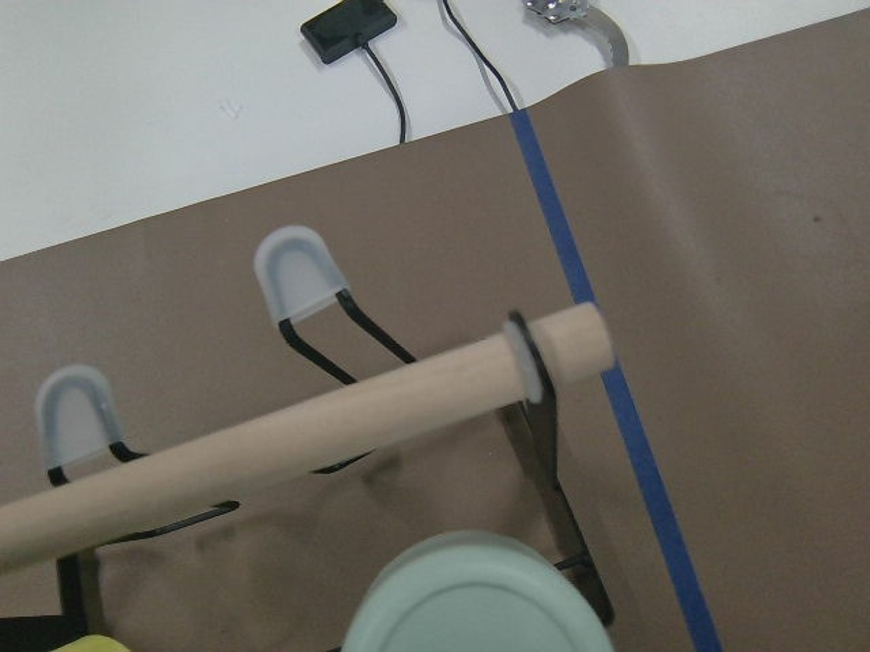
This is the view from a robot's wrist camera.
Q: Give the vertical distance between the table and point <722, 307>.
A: It's 0.0 centimetres up.
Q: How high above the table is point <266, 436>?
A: Its height is 18.2 centimetres.
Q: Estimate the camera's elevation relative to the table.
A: The camera is at 29.6 centimetres.
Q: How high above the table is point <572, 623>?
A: It's 15.5 centimetres up.
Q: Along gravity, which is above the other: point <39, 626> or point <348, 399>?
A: Point <348, 399> is higher.
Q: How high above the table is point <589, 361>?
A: Its height is 17.8 centimetres.
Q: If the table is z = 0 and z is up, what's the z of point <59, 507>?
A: Its height is 18.1 centimetres.
